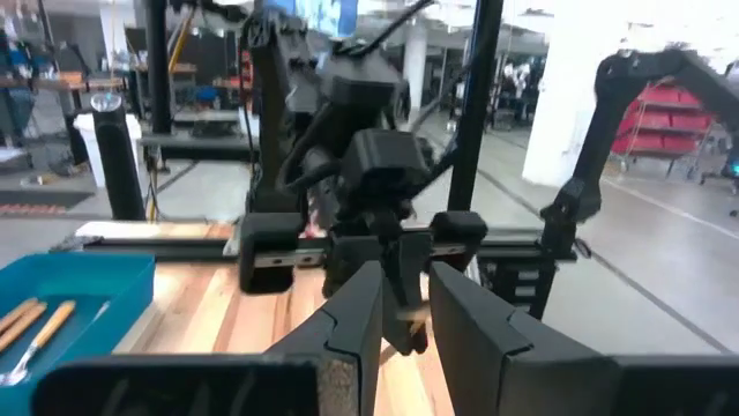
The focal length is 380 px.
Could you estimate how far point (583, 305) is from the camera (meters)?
Somewhere near 2.280 meters.

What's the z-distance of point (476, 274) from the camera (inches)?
I'd say 26.7 inches.

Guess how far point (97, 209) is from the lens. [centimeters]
Roughly 291.8 centimeters from the viewpoint.

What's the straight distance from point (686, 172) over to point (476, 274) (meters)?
Estimated: 6.310 meters.

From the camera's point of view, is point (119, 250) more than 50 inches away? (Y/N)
N

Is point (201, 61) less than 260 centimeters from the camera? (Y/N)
N

